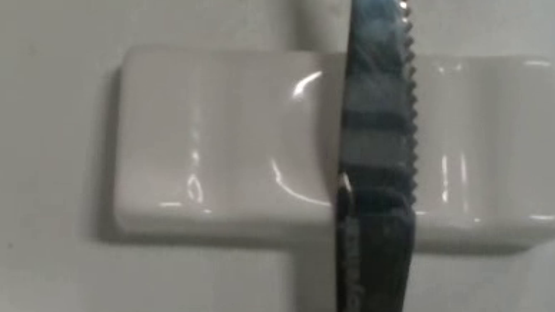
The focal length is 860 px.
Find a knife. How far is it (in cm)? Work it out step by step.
Location: (375, 191)
Opposite edges: (337, 250), (413, 251)
Span in pixels = √((413 - 337)² + (251 - 250)²) = 76 px
True span ≈ 1.7 cm
Depth = focal length · true span / span in pixels = 860 · 1.7 / 76 = 19.2 cm
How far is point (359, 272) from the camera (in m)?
0.192
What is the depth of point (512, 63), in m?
0.204
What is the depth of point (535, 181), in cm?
20.0
